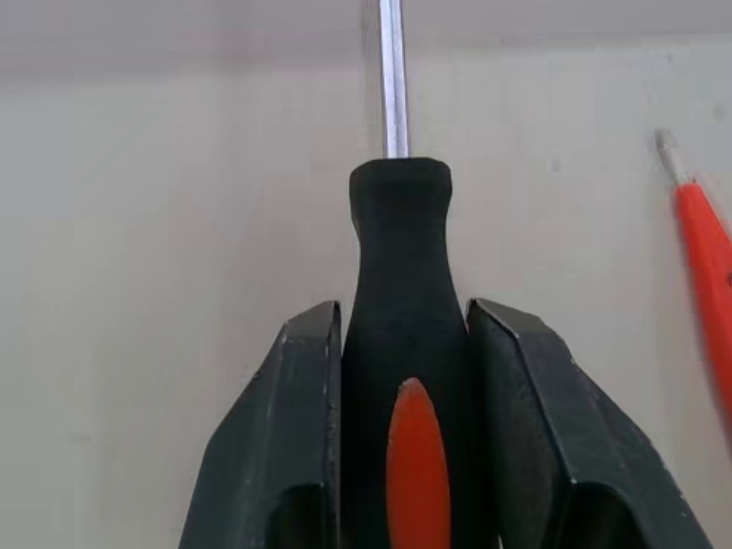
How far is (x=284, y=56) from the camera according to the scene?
15.0 cm

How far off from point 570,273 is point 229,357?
74mm

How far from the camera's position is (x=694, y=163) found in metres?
0.14

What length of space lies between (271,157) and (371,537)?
0.297 ft

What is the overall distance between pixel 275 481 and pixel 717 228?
119mm

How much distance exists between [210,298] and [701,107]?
0.13 meters

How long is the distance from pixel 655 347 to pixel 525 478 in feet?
0.23

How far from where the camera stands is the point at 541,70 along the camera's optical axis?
6.04 inches

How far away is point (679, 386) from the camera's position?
0.389 ft

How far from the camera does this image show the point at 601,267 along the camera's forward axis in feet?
0.42

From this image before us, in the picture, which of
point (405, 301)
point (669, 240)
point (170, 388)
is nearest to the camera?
point (405, 301)

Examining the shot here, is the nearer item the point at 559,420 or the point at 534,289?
the point at 559,420

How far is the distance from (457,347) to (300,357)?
2.4 cm

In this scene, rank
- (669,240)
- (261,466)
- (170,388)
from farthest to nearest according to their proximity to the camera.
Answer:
(669,240) > (170,388) > (261,466)

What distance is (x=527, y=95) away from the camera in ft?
0.49

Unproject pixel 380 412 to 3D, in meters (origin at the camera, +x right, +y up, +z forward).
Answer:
(0.002, -0.019, 0.079)

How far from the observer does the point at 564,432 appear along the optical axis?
2.47 inches

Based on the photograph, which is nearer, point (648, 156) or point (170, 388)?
point (170, 388)

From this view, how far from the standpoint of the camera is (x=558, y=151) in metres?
0.14

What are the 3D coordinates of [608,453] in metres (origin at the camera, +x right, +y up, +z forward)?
(0.026, -0.019, 0.061)

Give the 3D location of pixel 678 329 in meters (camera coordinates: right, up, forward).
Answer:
(0.066, -0.012, 0.124)

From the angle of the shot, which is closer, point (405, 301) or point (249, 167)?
point (405, 301)

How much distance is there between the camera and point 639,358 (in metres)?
0.12
